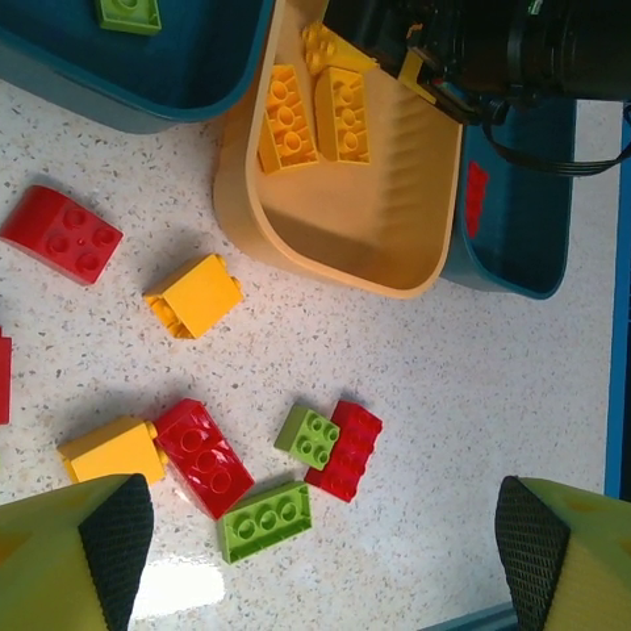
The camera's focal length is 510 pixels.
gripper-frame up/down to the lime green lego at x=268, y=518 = Down by 195 mm
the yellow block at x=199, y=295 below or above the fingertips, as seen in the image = Above
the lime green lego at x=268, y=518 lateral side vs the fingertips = Left
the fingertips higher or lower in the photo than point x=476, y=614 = Higher
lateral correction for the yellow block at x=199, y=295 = Left
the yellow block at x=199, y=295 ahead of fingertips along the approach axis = 184 mm
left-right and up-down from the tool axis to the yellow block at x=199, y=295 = Left by 69 mm and down by 44 mm
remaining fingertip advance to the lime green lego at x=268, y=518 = 167 mm
